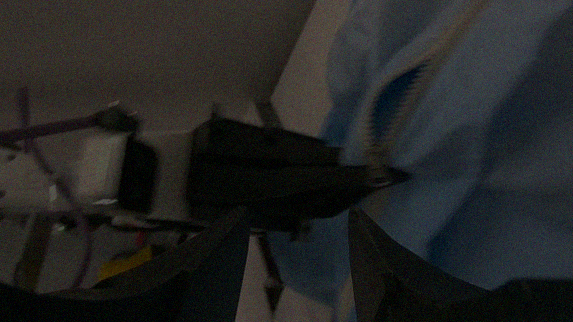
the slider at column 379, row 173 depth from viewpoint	22 centimetres
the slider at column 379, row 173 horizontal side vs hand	right
